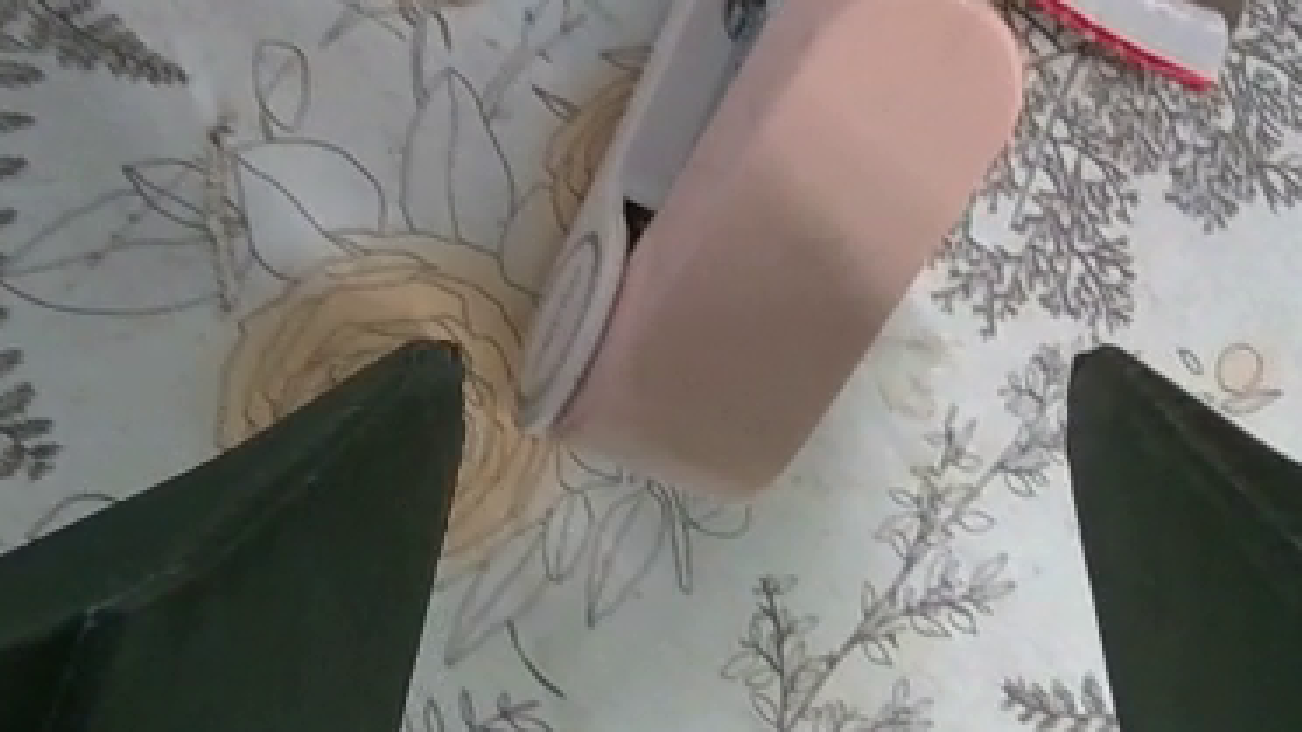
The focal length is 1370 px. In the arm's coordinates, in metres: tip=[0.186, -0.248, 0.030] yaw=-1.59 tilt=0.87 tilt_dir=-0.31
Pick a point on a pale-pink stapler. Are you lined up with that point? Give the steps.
Pale-pink stapler: pixel (820, 113)
Spot straight below the gripper: (757, 370)
Error right in the picture: about -0.003 m
Error up in the picture: about 0.028 m
Picture right, in the arm's axes = (cos(yaw), sin(yaw)) = (cos(-1.59), sin(-1.59)) = (-0.019, -1.000)
Picture up, in the arm's axes = (-sin(yaw), cos(yaw)) = (1.000, -0.019)
Move = error right * picture right + error up * picture up = -0.003 * (-0.019, -1.000) + 0.028 * (1.000, -0.019) = (0.028, 0.002) m
Target = tip + move = (0.186, -0.248) + (0.028, 0.002) = (0.214, -0.246) m
Length of the move = sqrt(0.028^2 + 0.002^2) = 0.028 m
Lined up (within 0.02 m)? 0.028 >= 0.02, so no
